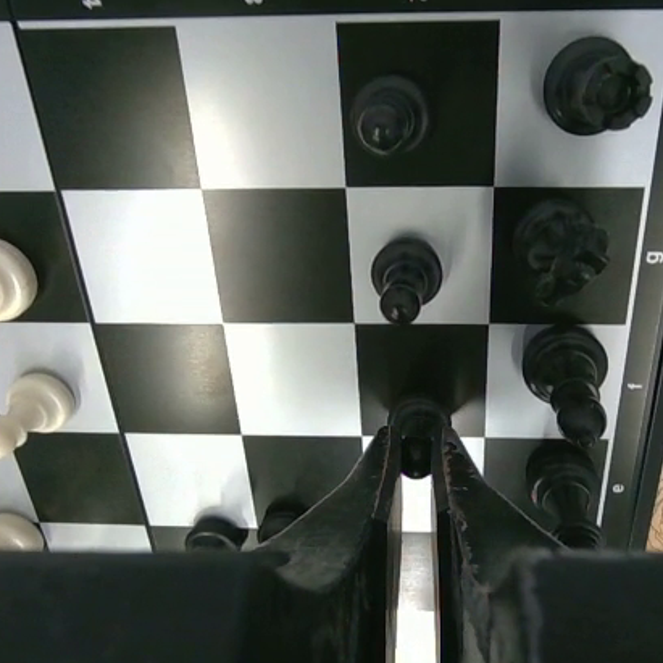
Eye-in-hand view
Which side edge of the image, right or left, would the chessboard @ <141, 128> reach first if pushed sideways along the shortest route out?
Left
Was the camera aimed too far left to have the chessboard @ <141, 128> centred?
No
